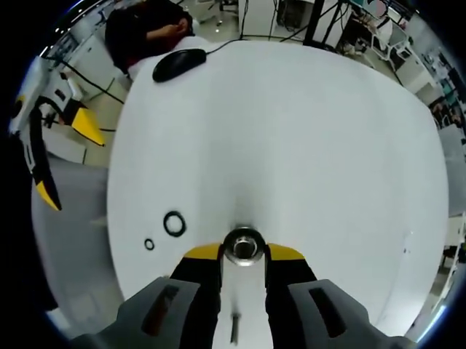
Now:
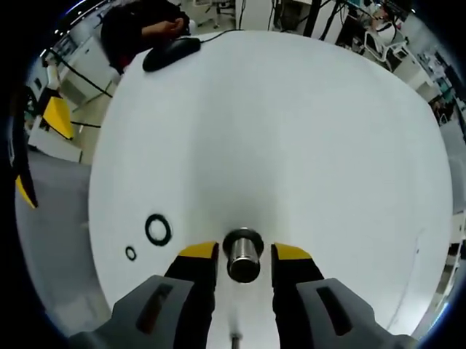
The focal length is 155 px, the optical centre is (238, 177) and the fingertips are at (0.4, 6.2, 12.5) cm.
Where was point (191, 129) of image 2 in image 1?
[200, 140]
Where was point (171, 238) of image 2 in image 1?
[186, 230]
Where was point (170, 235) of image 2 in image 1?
[185, 227]
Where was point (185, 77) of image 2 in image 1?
[193, 89]
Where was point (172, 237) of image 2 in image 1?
[187, 229]
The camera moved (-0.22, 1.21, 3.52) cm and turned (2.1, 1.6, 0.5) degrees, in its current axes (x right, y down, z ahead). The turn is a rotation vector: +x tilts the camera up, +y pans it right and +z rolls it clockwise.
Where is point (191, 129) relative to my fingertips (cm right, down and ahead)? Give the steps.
Match in image 1: (200, 140)
Lens distortion: too large to triangulate
Estimated depth ≈ 16.1 cm
Right of the camera ≈ -5.2 cm
Down from the camera ≈ -5.4 cm
From the fingertips = (right, down, depth) - fingertips = (-5.2, -5.4, 16.1) - (0.4, 6.2, 12.5) = (-5.6, -11.6, 3.6) cm
Between the fingers? no
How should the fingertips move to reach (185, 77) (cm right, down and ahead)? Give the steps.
Match in image 1: (193, 89)
Lens distortion: too large to triangulate
Estimated depth ≈ 17.9 cm
Right of the camera ≈ -7.6 cm
Down from the camera ≈ -14.5 cm
From the fingertips = (right, down, depth) - fingertips = (-7.6, -14.5, 17.9) - (0.4, 6.2, 12.5) = (-8.0, -20.7, 5.4) cm
Between the fingers? no
